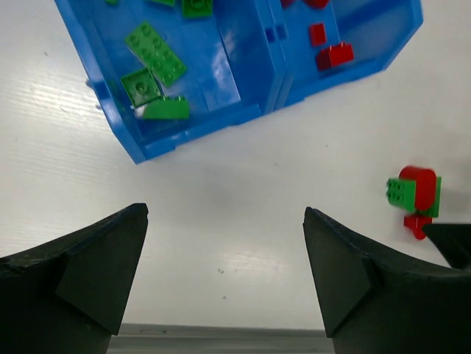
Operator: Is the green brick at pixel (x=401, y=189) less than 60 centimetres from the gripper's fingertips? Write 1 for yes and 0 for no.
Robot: 1
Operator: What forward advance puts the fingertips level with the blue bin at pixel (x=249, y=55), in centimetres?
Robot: Approx. 18.7 centimetres.
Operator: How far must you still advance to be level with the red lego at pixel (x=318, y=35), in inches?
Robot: 11.0 inches ahead.
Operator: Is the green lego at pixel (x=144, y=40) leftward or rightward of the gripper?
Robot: Left, no doubt.
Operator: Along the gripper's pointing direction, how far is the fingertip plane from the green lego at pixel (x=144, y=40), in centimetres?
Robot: 22.1 centimetres more.
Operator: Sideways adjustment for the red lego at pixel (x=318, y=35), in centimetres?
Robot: Should be 10.6 centimetres right.
